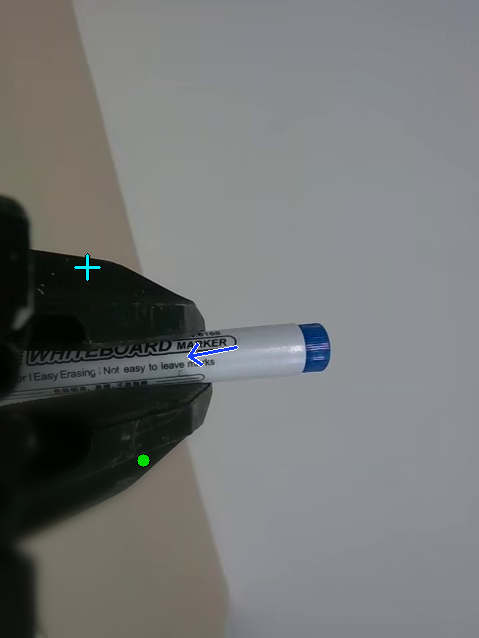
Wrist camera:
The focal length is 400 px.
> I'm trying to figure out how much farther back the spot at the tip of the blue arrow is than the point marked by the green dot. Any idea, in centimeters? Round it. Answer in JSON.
{"estimate_cm": 2}
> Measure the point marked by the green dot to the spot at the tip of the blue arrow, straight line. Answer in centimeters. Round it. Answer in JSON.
{"estimate_cm": 3}
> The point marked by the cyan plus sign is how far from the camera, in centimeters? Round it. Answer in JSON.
{"estimate_cm": 6}
